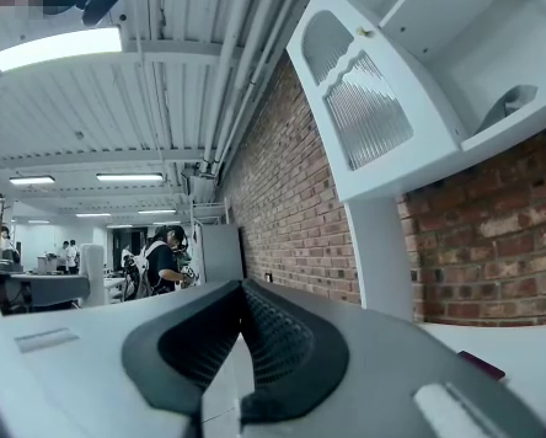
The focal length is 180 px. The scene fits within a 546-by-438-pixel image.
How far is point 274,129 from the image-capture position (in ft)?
4.503

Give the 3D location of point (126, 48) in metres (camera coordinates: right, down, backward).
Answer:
(-1.092, -1.283, -0.791)

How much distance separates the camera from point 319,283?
1.105 metres

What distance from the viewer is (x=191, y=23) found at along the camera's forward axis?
90.2 centimetres

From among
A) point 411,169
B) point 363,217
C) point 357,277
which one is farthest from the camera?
point 357,277

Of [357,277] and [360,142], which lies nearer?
[360,142]

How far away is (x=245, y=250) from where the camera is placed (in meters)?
2.399

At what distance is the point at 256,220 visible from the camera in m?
1.951

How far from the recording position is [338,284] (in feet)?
3.148

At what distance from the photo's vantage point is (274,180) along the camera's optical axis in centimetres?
147.8

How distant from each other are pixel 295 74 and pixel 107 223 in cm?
481.9

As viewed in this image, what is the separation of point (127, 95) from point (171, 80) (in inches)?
22.22

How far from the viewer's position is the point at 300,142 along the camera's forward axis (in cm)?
110.3

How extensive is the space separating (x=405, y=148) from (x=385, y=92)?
0.426ft

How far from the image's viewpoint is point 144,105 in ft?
5.266

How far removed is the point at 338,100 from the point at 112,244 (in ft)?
16.321

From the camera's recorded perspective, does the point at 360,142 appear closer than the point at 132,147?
Yes

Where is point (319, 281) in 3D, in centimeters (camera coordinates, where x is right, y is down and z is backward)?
(27.4, 36.7, -110.2)

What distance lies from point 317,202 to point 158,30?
5.921 feet

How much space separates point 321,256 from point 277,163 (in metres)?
0.768

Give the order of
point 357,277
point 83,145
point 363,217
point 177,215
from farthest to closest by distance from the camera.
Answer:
point 177,215 > point 83,145 > point 357,277 > point 363,217

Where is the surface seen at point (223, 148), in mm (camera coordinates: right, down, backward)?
(-642, -922, -2260)

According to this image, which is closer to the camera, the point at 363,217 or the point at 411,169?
the point at 411,169
